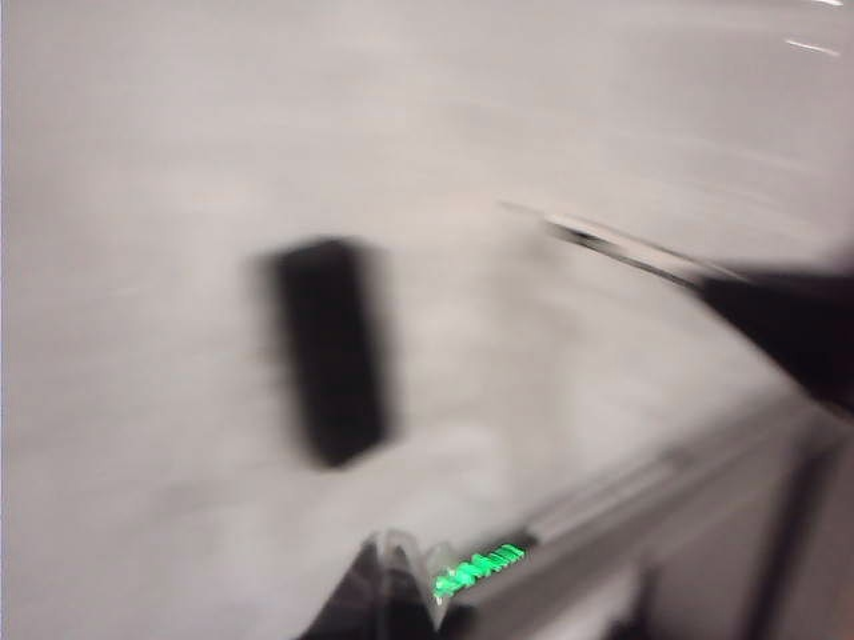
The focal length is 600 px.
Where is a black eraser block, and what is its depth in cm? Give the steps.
Position in the image: (322, 279)
Edge pixels: (288, 357), (378, 347)
Size in the image = √((378 - 288)² + (357 - 347)²) = 91 px
True size ≈ 4.8 cm
Distance = focal length · true size / size in the image = 600 · 4.8 / 91 = 31.6 cm
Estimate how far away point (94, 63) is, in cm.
22.3
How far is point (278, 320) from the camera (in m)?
0.311
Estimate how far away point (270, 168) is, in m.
0.279
